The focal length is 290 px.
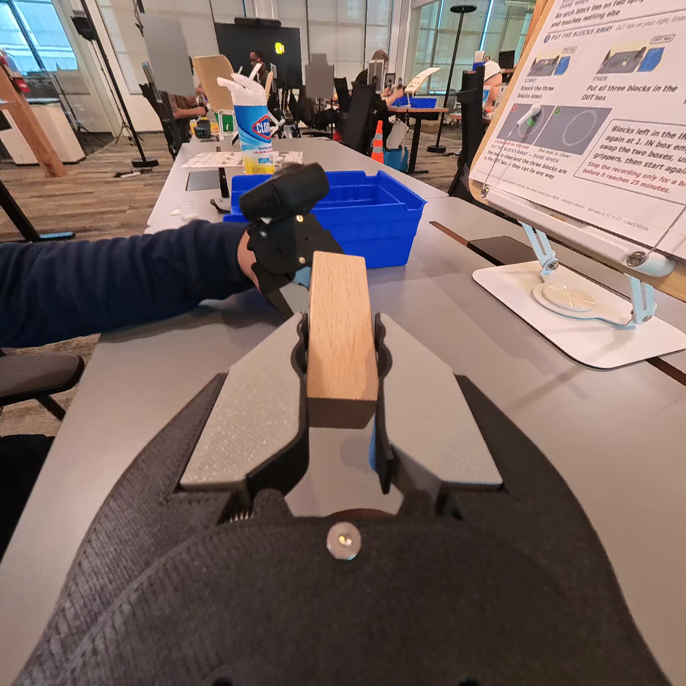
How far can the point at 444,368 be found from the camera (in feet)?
0.317

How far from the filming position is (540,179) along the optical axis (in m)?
0.311

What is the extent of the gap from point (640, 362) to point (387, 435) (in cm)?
40.2

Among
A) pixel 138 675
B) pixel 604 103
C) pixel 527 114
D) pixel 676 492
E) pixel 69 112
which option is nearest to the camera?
pixel 138 675

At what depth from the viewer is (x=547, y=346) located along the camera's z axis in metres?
0.335

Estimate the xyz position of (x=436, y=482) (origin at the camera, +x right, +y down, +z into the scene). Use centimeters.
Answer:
(2.1, 3.1, 6.3)

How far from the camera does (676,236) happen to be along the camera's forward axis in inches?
8.52

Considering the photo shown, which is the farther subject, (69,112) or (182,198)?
(69,112)

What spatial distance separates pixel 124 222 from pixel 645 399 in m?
3.599

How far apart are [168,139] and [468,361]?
465.0 centimetres

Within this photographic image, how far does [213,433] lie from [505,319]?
391 mm

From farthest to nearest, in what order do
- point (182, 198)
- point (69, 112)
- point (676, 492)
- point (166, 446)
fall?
point (69, 112), point (182, 198), point (676, 492), point (166, 446)

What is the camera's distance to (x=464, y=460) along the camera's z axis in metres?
0.068

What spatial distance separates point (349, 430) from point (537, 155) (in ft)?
1.172

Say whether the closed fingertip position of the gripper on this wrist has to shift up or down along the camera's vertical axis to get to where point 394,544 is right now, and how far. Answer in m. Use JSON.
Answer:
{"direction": "down", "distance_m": 0.049}

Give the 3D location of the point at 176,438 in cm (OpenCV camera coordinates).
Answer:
(-4.2, 2.4, 7.2)

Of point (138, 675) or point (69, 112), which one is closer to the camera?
point (138, 675)

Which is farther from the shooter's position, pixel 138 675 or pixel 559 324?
pixel 559 324

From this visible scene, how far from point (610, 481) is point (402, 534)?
0.270 m

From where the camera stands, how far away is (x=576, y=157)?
0.282 meters

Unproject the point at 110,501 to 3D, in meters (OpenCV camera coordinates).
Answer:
(-0.047, 0.032, 0.059)

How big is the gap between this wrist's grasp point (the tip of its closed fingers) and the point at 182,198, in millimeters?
818

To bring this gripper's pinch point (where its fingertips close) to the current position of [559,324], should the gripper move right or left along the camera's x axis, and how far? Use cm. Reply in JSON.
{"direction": "right", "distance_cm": 27.3}

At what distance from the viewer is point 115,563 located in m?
0.050

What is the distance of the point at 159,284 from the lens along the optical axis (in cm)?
33.3

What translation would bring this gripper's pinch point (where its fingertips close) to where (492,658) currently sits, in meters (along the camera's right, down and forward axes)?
(0.020, 0.056, -0.114)

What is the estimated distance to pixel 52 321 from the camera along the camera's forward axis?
317mm
